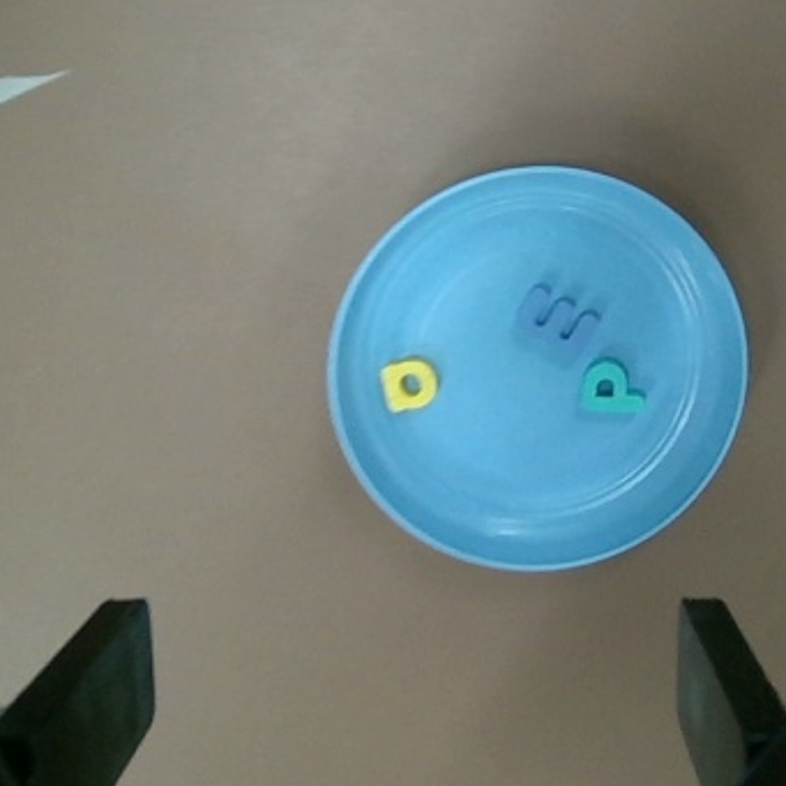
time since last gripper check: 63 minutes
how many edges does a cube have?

twelve edges

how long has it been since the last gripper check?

it's been 63 minutes since the last gripper check.

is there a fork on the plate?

no, there's no fork on the plate.

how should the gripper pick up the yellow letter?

close the fingers gently on its outer sides and lift it straight up.

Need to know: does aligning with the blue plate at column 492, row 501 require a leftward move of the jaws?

no

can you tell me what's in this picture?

a round blue plate holding a few small colorful letter pieces sits on a plain brownish surface, with dark gripper fingers at the bottom edges.

